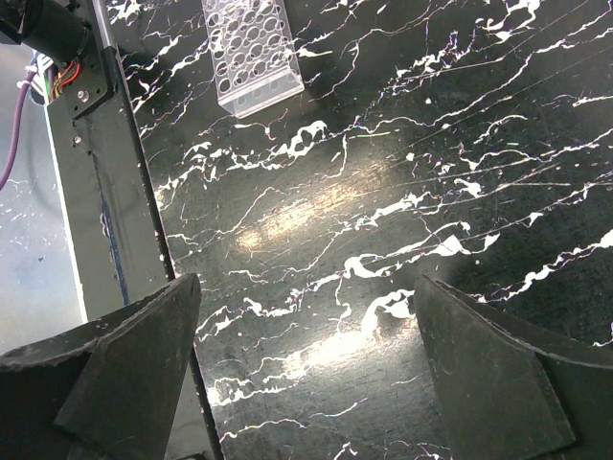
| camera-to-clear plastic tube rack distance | 359 millimetres. |
